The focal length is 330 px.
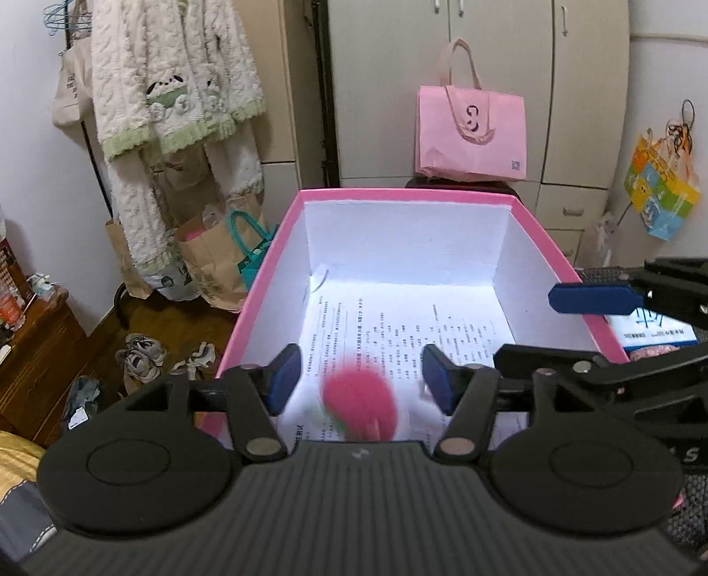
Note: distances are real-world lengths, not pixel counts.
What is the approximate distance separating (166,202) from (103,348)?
685 millimetres

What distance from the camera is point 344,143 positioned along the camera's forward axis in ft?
3.166

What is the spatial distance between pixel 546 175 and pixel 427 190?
37.20 inches

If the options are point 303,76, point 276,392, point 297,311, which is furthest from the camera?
point 303,76

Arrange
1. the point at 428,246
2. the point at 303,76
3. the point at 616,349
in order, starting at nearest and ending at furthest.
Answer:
the point at 616,349
the point at 428,246
the point at 303,76

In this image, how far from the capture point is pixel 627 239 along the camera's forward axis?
89.4 centimetres

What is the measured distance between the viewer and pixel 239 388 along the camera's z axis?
90mm

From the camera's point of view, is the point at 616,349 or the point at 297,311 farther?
the point at 297,311

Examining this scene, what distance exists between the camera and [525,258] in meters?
0.257

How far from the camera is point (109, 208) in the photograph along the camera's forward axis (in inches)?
41.84

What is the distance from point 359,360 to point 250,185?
3.248 ft

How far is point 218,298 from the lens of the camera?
1.038 m

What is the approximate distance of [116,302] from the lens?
3.740ft

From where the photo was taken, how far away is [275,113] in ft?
3.325

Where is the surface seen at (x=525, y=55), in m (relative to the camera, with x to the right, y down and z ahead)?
(0.511, -0.663, 0.742)

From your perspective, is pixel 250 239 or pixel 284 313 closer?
pixel 284 313

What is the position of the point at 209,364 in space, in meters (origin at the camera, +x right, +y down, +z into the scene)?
(-0.503, 0.307, 1.016)

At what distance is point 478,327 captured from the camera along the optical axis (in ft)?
0.964

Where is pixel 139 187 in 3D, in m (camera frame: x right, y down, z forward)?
(-0.536, -0.213, 0.664)

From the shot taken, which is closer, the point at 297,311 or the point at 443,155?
the point at 297,311

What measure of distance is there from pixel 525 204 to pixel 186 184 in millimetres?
1274

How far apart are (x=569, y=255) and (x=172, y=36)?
5.021ft

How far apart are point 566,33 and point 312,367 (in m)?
1.154
